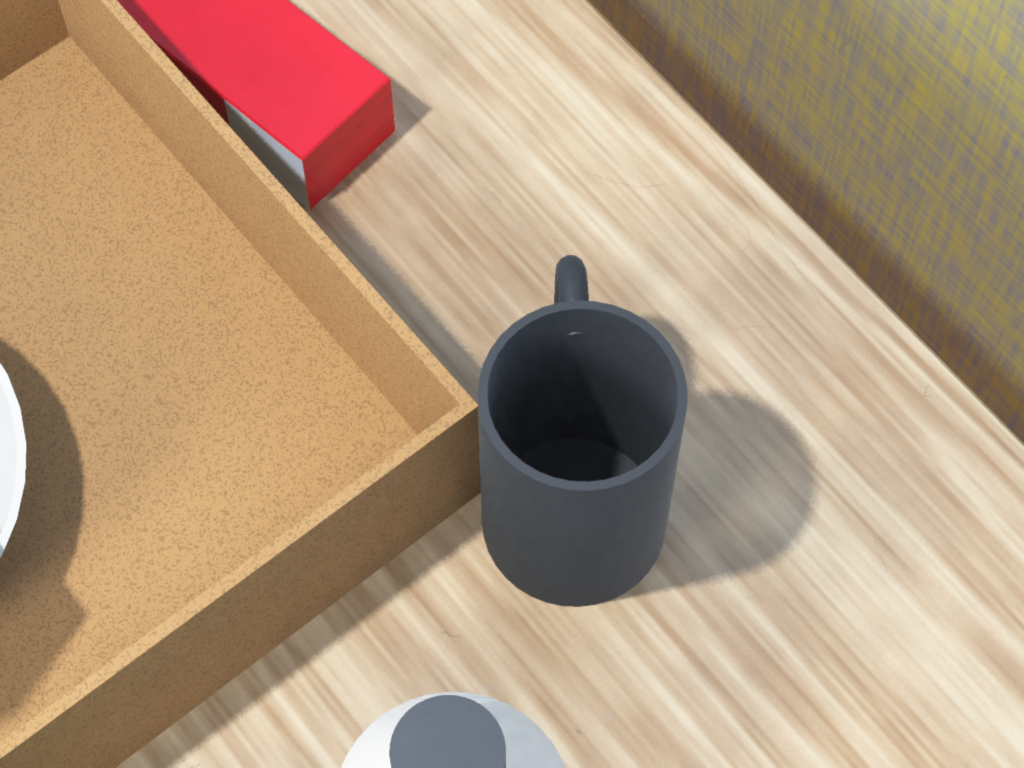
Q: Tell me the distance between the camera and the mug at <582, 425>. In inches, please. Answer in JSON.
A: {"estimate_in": 31.2}
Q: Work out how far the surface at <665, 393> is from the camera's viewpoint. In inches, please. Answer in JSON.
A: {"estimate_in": 28.5}
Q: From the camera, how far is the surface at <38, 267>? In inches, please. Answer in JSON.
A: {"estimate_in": 32.9}
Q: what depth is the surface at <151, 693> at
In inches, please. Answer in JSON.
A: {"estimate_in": 28.6}
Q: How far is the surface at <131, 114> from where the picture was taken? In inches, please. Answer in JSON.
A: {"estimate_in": 34.0}
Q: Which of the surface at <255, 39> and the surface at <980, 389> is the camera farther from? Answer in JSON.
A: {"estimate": "surface at <980, 389>"}
